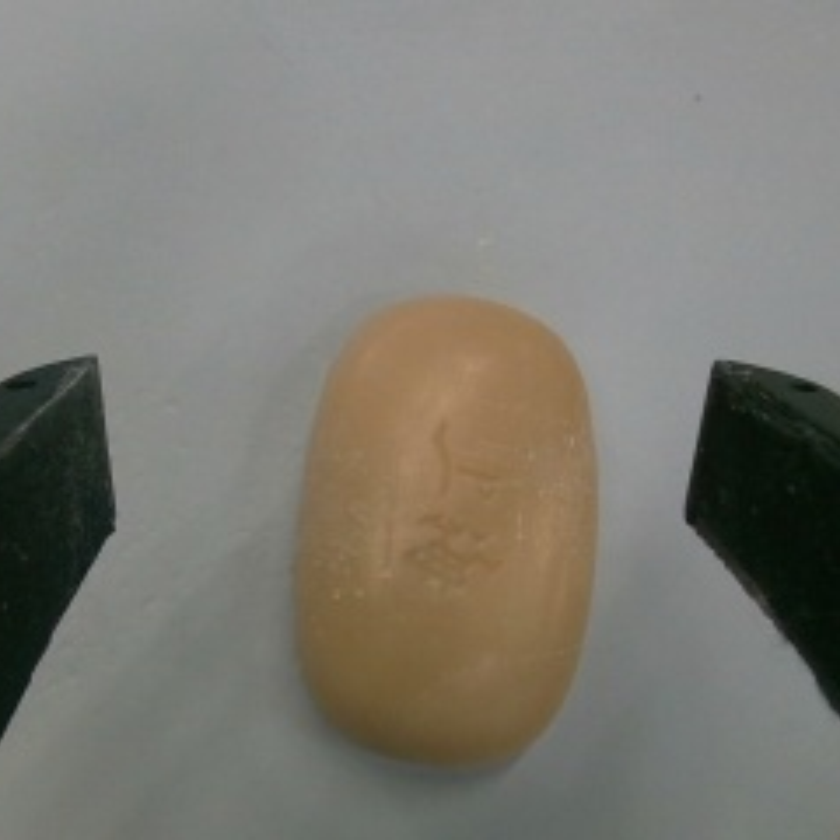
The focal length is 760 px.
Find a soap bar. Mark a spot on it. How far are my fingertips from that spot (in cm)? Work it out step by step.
Where the fingertips would meet: at (387, 387), depth ≈ 10.8 cm
Soap bar: at (449, 484), depth ≈ 14.0 cm
Forward = object depth − fingertip depth = 14.0 − 10.8 = 3.2 cm
Right of the fingertips ≈ 1.3 cm
Down from the fingertips ≈ 1.6 cm
Straight-line distance = √(forward² + right² + down²) = √(3.2² + 1.3² + 1.6²) = 3.8 cm
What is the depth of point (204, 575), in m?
0.163
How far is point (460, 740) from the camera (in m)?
0.137
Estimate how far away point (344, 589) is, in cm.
13.9
